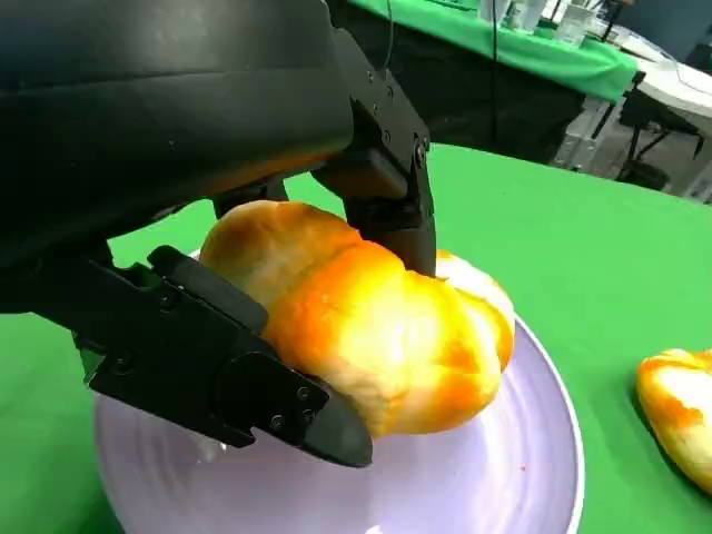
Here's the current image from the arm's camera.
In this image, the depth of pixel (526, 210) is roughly 40.9cm.
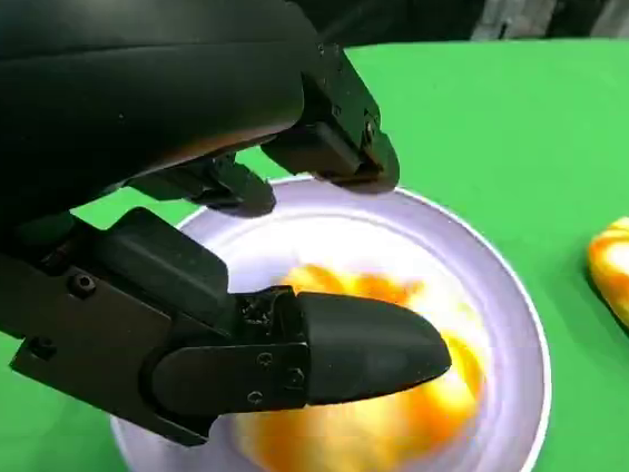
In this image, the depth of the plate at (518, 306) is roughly 21.9cm.
